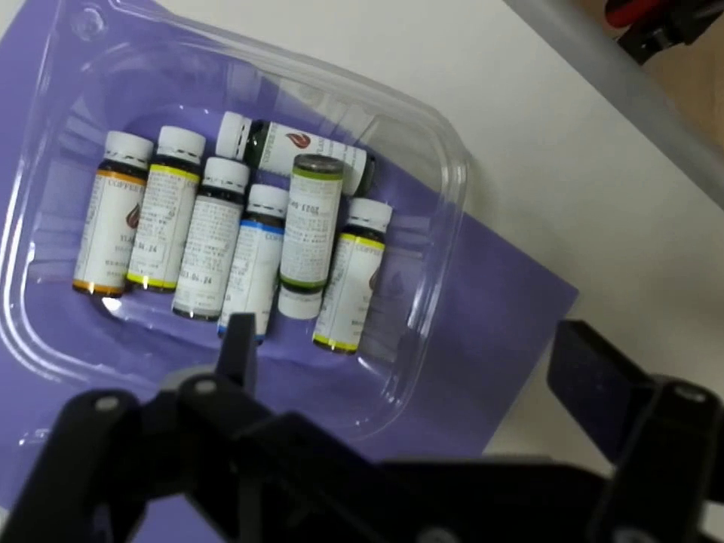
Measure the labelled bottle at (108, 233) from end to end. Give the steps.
True size ~ 7.7 cm
Opposite edges: (96, 294), (129, 134)
Apparent size = sqrt((129 - 96)**2 + (294 - 134)**2) = 163 px
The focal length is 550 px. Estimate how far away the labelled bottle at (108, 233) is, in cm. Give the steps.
Depth = focal length * true size / apparent size = 550 * 7.7 / 163 = 26.0 cm
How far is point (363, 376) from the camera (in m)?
0.303
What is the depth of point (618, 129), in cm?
31.7
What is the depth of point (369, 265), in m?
0.279
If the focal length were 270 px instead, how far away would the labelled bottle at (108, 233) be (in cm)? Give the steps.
Depth = focal length * true size / apparent size = 270 * 7.7 / 163 = 12.8 cm
